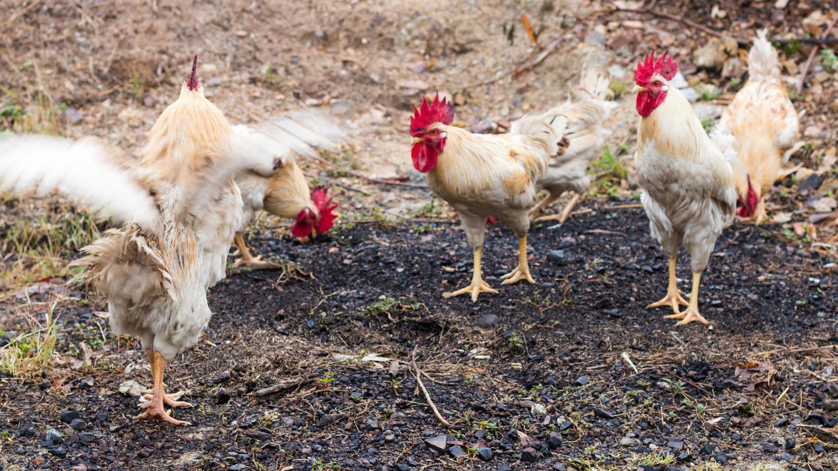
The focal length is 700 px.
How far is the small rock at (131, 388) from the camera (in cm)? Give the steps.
Edge pixels: (121, 383), (146, 392)
True span ≈ 15.5 cm
Span in the image = sqrt((146 - 121)^2 + (392 - 383)^2) = 27 px
Distance = focal length * true span / span in the image = 700 * 15.5 / 27 = 401.9 cm
